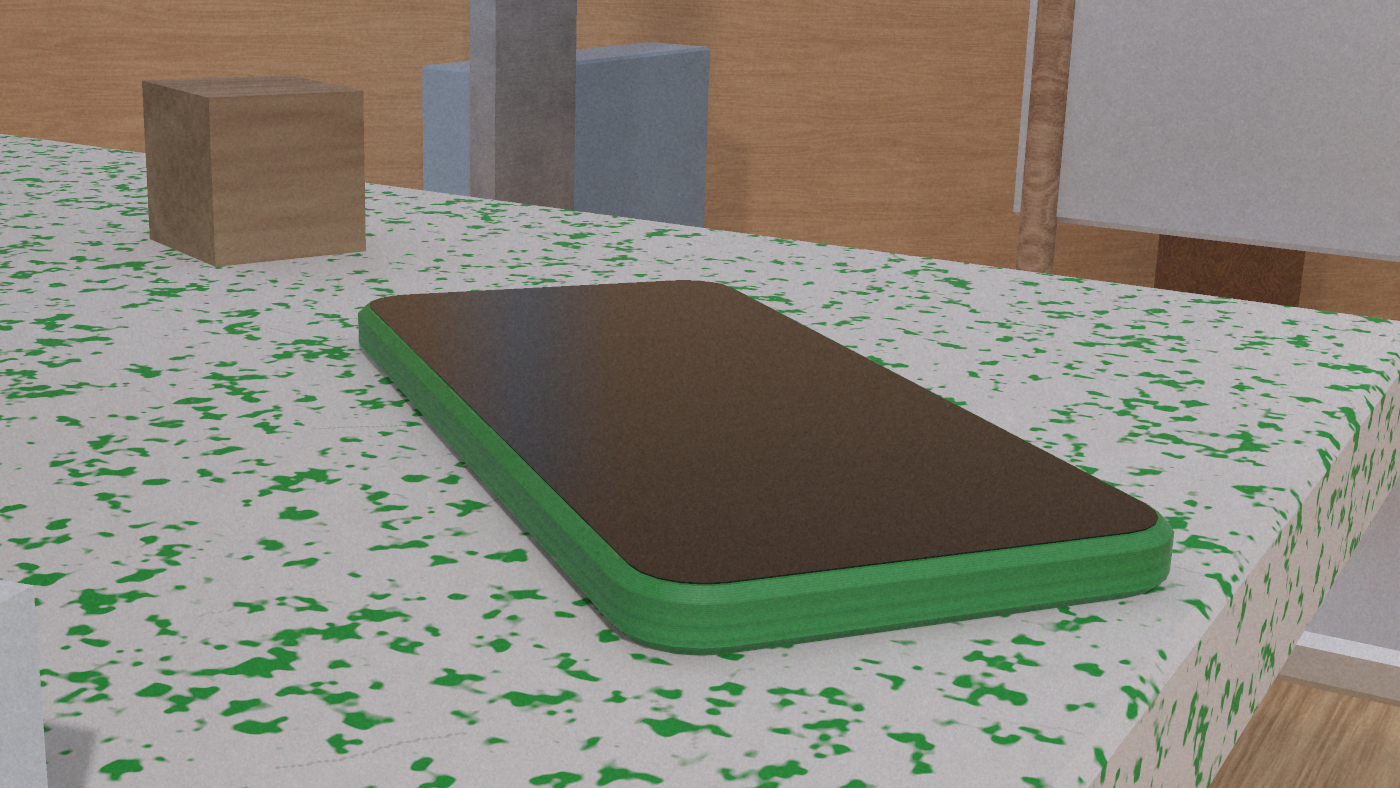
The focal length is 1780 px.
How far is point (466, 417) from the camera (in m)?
0.250
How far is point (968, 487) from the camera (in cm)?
22.5
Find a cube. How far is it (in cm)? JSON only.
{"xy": [254, 168], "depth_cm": 37.7}
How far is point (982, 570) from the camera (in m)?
0.202
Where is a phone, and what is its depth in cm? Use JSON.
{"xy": [749, 468], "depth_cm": 22.9}
